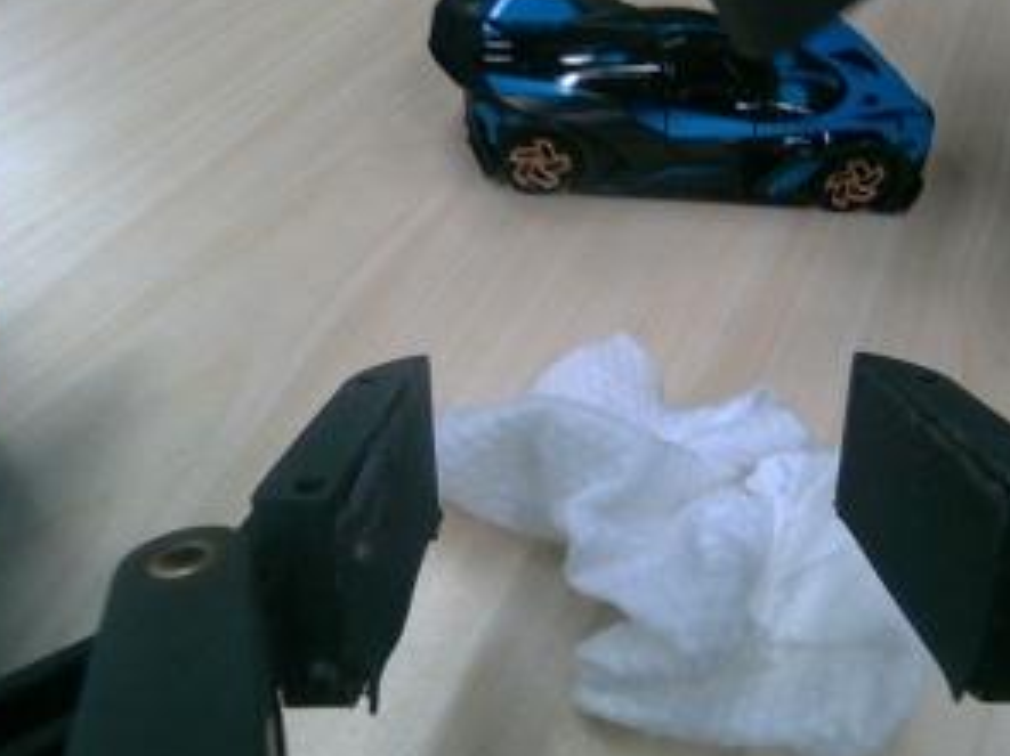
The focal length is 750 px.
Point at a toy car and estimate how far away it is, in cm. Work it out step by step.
Location: (621, 104)
Edges: (439, 63), (924, 150)
Size in the image = sqrt((924 - 439)**2 + (150 - 63)**2) = 493 px
Actual size ~ 13.8 cm
Depth = focal length * actual size / size in the image = 750 * 13.8 / 493 = 21.0 cm
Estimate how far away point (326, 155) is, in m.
0.22
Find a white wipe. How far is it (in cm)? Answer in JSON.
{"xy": [758, 655], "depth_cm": 13.1}
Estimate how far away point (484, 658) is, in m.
0.14
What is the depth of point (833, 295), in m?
0.20
